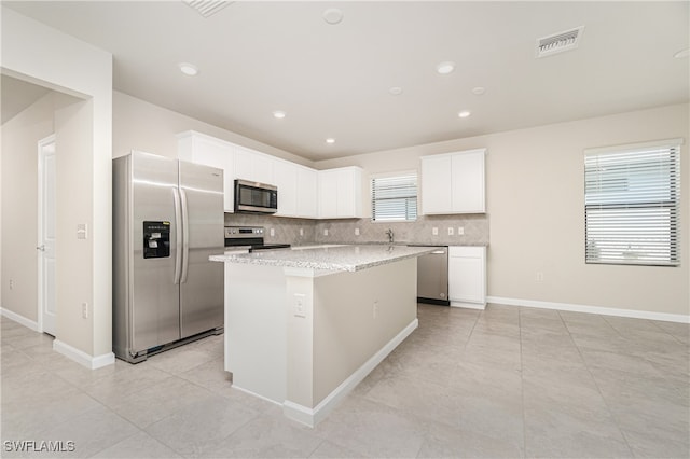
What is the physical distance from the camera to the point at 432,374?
229cm

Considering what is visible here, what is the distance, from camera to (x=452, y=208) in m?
4.64

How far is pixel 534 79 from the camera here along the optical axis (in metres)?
2.93

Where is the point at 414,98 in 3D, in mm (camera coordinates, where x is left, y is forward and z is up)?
(-772, 3359, 1455)

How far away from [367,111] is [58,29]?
9.20 feet

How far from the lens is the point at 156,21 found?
2127 millimetres

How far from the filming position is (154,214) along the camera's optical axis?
8.77ft

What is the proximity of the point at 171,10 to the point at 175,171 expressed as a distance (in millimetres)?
1307

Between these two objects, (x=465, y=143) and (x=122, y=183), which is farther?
(x=465, y=143)

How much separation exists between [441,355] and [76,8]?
374 cm

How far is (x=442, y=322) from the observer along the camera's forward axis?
3625mm

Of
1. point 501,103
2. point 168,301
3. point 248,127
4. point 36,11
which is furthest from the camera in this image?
point 248,127

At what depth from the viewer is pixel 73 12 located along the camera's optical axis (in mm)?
2051

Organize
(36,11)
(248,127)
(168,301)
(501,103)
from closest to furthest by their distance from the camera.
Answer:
(36,11)
(168,301)
(501,103)
(248,127)

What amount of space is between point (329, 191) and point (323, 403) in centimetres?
432

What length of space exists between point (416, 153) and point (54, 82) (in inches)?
178

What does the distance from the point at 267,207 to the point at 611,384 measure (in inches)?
161

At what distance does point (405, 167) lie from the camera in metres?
5.30

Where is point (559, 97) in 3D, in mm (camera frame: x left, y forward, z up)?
(-2365, 3342, 1459)

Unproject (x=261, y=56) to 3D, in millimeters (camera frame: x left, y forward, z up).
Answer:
(706, 2555, 1462)

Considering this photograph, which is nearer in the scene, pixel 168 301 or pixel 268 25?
pixel 268 25

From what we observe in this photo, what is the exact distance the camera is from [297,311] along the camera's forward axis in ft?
5.71

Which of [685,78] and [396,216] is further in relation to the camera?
[396,216]
